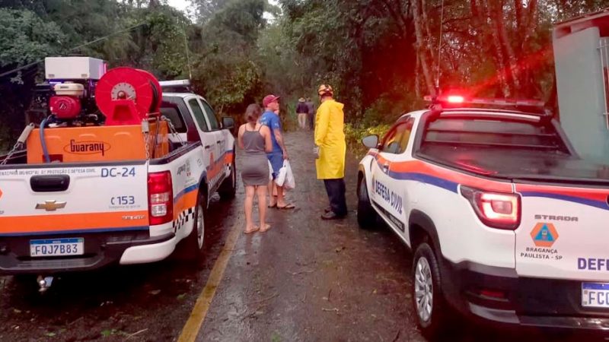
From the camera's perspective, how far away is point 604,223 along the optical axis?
312 centimetres

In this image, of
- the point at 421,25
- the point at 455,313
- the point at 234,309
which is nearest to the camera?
the point at 455,313

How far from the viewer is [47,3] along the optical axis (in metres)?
18.8

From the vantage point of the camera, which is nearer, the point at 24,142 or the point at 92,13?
the point at 24,142

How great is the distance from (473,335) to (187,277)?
291cm

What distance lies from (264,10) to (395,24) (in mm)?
14356

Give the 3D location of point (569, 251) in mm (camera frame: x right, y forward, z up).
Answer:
(1581, 3158, -483)

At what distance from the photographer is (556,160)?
4.41 meters

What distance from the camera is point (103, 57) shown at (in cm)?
2094

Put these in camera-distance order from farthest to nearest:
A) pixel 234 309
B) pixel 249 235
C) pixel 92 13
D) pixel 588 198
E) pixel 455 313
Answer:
pixel 92 13, pixel 249 235, pixel 234 309, pixel 455 313, pixel 588 198

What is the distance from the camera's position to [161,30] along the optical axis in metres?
26.3

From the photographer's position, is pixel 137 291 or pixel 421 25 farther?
pixel 421 25

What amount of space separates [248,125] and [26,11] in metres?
13.6

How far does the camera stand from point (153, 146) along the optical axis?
538 cm

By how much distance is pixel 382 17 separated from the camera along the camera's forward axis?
64.6ft

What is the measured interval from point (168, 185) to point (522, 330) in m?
2.94

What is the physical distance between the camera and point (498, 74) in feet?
34.4

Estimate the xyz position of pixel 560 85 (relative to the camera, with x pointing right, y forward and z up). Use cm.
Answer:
(399, 826, 133)

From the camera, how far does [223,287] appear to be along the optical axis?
17.0 ft

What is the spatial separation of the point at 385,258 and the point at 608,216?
3191mm

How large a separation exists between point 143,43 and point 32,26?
9.70 metres

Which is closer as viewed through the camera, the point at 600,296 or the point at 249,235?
the point at 600,296

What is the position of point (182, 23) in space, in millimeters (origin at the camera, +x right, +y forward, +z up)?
(-6347, 27531, 7692)
